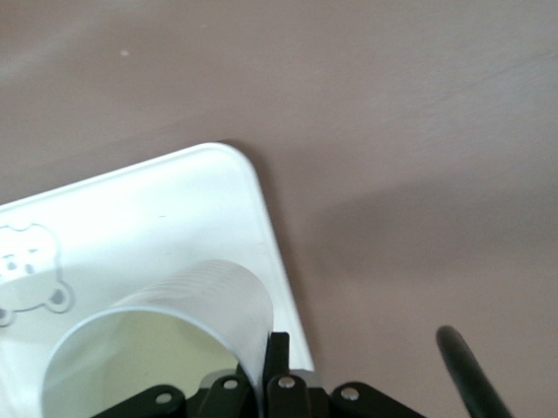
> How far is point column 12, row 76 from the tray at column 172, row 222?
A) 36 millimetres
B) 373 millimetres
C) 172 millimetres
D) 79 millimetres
C) 172 millimetres
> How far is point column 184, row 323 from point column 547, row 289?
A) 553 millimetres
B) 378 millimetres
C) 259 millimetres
C) 259 millimetres
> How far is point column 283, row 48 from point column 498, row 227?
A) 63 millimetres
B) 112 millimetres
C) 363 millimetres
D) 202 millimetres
D) 202 millimetres
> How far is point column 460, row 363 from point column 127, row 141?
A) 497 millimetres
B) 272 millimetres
B) 272 millimetres
